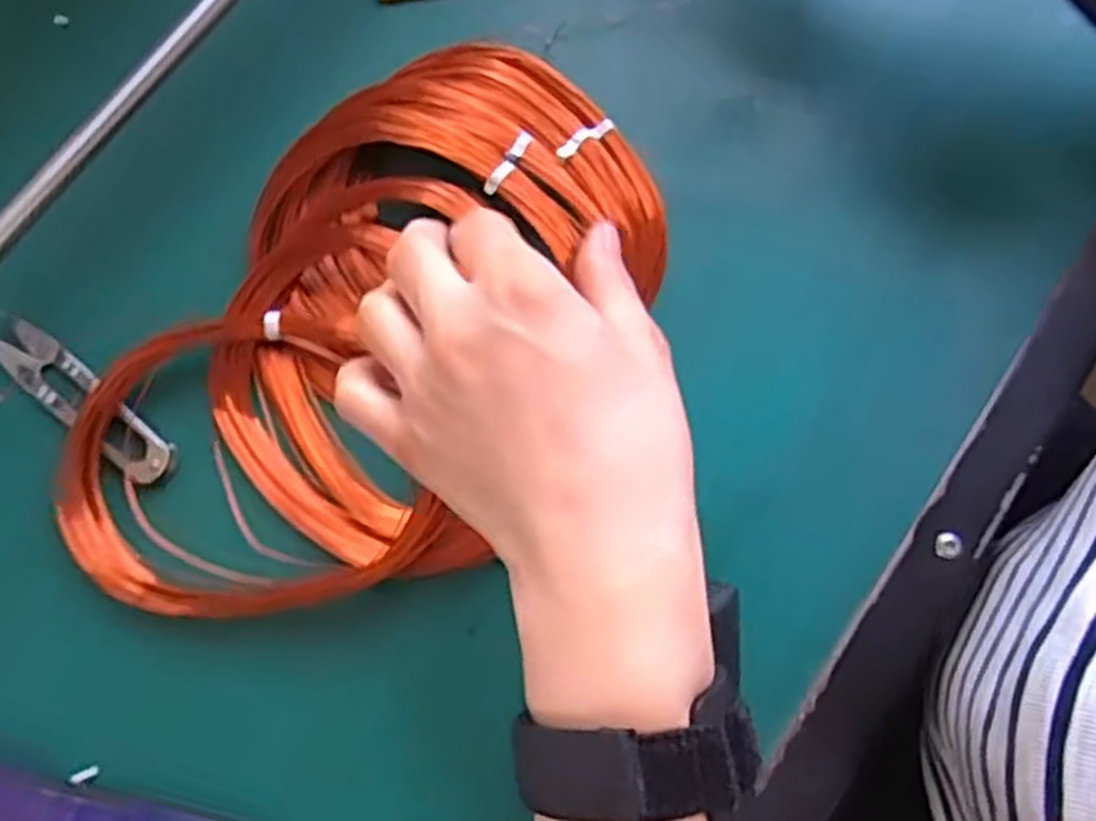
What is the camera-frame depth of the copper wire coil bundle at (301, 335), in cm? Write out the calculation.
Opposite edges: (586, 93), (160, 615)
Actual span across the view ≈ 27.7 cm
Span in the image = sqrt((586 - 160)^2 + (615 - 93)^2) = 674 px
Focal length ≈ 930 px
Depth = focal length * actual span / span in the image = 930 * 27.7 / 674 = 38.2 cm
